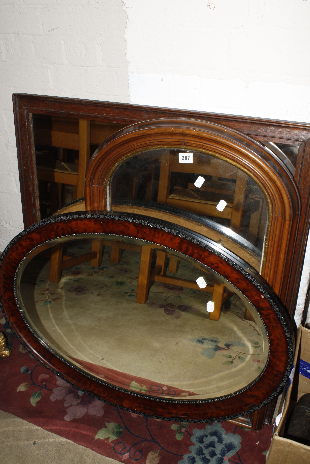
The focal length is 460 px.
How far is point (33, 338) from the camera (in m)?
1.378
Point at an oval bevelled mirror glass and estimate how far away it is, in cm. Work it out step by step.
Location: (142, 317)
Endpoints: (17, 271), (265, 362)
Size in pixels = √((265 - 17)² + (362 - 271)²) = 264 px
Physical size ≈ 74.3 cm
Depth = focal length × physical size / size in pixels = 460 × 74.3 / 264 = 129.5 cm
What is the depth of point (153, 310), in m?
1.301
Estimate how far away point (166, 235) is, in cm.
108.0
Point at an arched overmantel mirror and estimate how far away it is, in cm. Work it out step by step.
Location: (195, 205)
Endpoints: (98, 147), (295, 225)
Size in pixels = √((295 - 98)² + (225 - 147)²) = 212 px
Physical size ≈ 53.9 cm
Depth = focal length × physical size / size in pixels = 460 × 53.9 / 212 = 117.0 cm
